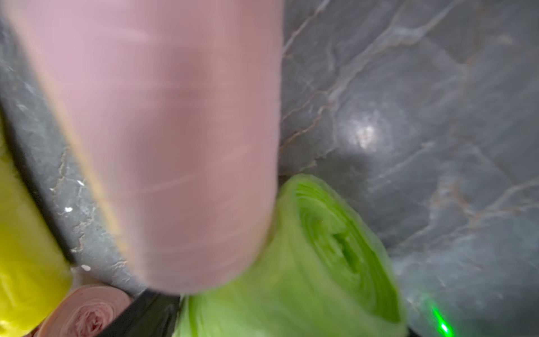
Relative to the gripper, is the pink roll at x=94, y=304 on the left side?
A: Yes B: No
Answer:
A: Yes
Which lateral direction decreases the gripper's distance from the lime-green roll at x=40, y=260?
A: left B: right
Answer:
A: left
